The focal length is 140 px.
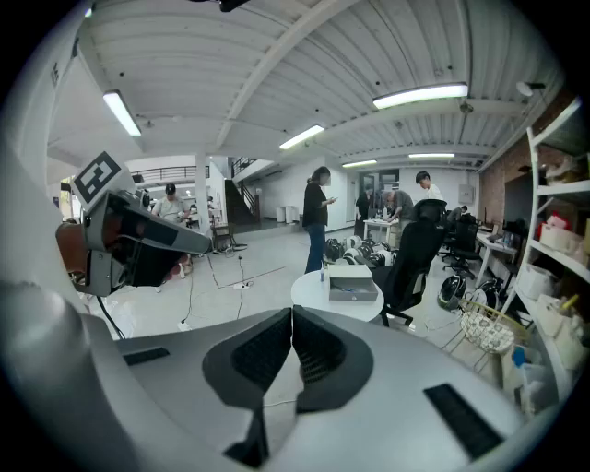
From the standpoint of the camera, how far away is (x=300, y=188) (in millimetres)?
4623

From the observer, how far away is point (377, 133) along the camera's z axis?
252.4 cm

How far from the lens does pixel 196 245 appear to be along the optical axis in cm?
14.6

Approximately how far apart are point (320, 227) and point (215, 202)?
216.73 inches

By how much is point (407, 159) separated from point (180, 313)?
6104mm

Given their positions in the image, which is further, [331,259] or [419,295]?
[331,259]

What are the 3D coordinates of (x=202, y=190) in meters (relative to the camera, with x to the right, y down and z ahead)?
(-2.282, -1.199, 2.966)

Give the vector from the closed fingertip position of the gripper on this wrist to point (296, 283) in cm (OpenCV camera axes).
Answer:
(1.5, 20.5, 67.6)

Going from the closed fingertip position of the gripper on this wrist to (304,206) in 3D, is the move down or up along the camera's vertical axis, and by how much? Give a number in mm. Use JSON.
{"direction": "up", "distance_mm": 436}

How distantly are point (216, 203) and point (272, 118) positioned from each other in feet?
14.60

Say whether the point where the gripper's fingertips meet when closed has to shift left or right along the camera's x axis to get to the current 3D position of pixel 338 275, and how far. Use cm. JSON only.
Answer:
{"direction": "right", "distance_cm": 24.3}

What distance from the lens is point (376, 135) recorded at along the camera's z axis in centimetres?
261.5

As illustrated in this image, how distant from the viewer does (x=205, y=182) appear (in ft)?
9.72

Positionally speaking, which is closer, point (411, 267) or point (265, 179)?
point (411, 267)

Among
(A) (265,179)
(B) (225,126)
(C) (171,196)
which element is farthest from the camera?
(A) (265,179)

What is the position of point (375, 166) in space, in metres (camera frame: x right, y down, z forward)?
(2.987, -2.687, 4.392)

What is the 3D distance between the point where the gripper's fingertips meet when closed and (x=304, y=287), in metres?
0.68

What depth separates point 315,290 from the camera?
2.333 ft

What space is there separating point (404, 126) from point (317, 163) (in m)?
2.65

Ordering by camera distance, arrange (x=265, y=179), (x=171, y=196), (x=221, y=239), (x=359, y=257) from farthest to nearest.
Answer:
(x=265, y=179)
(x=221, y=239)
(x=171, y=196)
(x=359, y=257)

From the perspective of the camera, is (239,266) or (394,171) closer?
(239,266)

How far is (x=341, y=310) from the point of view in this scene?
0.56 metres

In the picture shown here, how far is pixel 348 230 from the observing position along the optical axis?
516.7cm

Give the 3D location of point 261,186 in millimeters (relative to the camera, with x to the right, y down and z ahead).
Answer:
(-1416, -2206, 5583)

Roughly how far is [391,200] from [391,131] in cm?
173.6

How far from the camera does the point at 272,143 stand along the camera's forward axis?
10.558 feet

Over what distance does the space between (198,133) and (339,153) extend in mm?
3973
